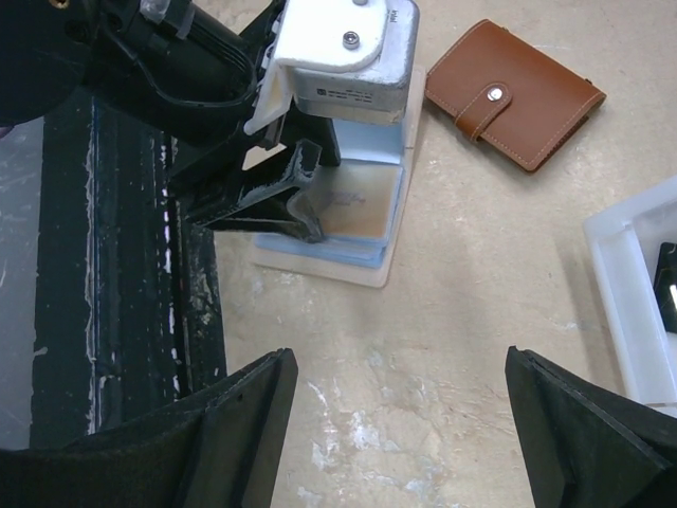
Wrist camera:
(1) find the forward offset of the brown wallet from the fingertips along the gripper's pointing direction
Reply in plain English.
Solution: The approach depth from the fingertips to the brown wallet is about 0.201 m.
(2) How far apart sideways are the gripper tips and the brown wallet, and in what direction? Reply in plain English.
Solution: The arm's lateral step to align the jaws with the brown wallet is 0.076 m right.
